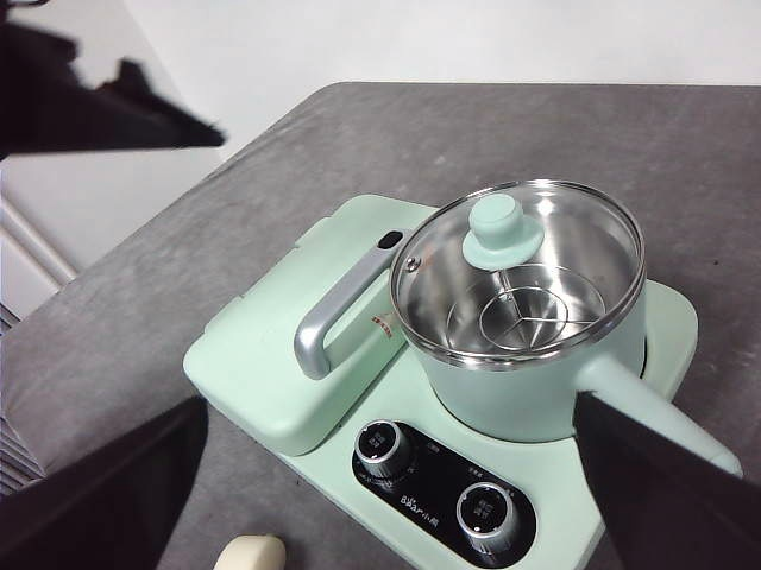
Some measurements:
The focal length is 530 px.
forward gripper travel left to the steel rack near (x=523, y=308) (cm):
21.6
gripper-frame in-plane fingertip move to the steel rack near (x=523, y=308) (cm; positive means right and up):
[8.7, -7.0]
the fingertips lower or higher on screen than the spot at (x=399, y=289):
lower
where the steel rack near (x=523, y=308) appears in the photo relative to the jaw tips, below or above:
above
